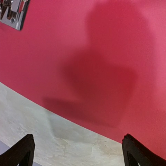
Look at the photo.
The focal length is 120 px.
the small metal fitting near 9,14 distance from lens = 0.072 meters
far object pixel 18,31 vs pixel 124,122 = pixel 124,122
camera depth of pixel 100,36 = 0.073 meters
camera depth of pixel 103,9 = 0.063 meters
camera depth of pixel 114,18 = 0.065 meters
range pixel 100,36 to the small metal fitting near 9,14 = 0.076 meters
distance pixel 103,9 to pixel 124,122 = 0.101 meters
